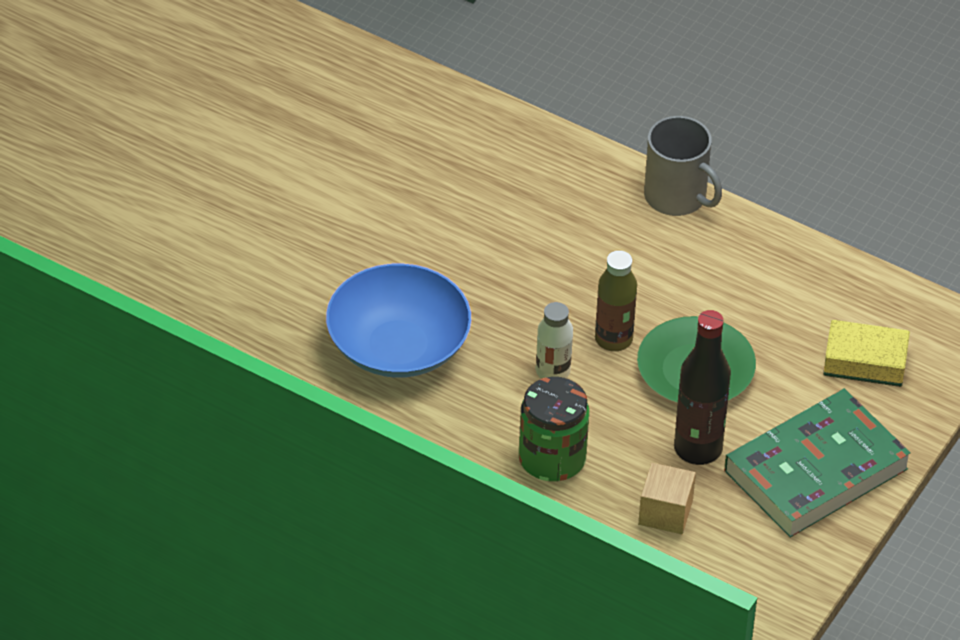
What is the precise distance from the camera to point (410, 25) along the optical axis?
22.343 feet

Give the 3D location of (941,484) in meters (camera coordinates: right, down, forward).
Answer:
(0.690, 0.246, 6.184)

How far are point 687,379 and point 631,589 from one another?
41.6 centimetres

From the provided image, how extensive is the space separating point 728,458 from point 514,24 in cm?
197.3

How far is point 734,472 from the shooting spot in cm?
497.5

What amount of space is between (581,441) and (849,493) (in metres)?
0.33

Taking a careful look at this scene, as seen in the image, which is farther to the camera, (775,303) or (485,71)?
(485,71)

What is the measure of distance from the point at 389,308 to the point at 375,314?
2.0cm

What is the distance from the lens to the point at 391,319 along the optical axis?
513.6 centimetres

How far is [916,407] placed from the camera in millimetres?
5066

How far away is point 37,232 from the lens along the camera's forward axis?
5225 millimetres

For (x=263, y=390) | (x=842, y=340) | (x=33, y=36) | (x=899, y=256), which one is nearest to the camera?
(x=263, y=390)

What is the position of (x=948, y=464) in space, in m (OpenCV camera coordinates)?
(0.704, 0.217, 6.210)

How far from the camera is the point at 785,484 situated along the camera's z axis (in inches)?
194.45

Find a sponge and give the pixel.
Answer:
(866, 353)

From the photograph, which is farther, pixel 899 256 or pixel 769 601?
pixel 899 256

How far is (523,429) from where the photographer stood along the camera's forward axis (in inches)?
194.13

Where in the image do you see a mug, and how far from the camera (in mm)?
(679, 167), 5205 mm

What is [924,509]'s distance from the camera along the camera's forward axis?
615.1cm
